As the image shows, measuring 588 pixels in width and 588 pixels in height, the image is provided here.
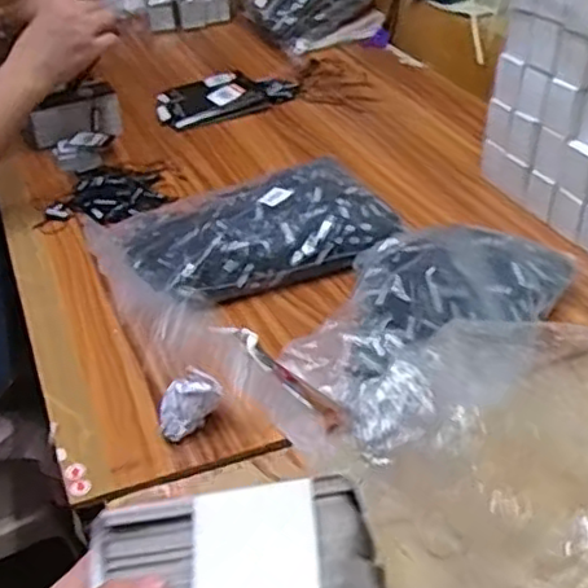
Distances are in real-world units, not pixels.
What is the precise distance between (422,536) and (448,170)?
1.735ft

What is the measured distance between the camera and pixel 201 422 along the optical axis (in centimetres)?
56.1

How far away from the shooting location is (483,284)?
2.033ft

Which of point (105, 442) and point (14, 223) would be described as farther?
point (14, 223)

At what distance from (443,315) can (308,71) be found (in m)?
0.671

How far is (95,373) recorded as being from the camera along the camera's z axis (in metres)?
0.619

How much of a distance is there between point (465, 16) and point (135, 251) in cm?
58.6

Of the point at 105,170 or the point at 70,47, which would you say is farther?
the point at 105,170

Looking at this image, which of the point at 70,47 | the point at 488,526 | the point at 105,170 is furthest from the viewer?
the point at 105,170

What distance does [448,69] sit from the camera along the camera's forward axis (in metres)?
1.118

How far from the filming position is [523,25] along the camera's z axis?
769 millimetres

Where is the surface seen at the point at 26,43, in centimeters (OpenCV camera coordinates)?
(-26.8, -24.8, 78.8)

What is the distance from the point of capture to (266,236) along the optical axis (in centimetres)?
69.9

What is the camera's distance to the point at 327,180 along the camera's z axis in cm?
76.2

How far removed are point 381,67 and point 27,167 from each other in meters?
0.525

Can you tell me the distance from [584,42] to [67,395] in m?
0.515

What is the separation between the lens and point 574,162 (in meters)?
0.734

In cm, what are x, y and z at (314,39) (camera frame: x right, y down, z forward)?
(2.6, -37.4, 121.3)

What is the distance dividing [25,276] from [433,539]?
47.7 cm

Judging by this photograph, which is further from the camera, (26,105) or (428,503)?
(26,105)

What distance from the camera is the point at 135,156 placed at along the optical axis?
0.932 metres

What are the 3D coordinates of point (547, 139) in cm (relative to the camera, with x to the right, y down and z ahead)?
(22.9, -13.8, 75.5)

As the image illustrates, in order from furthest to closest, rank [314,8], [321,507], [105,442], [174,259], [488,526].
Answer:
[314,8]
[174,259]
[105,442]
[488,526]
[321,507]
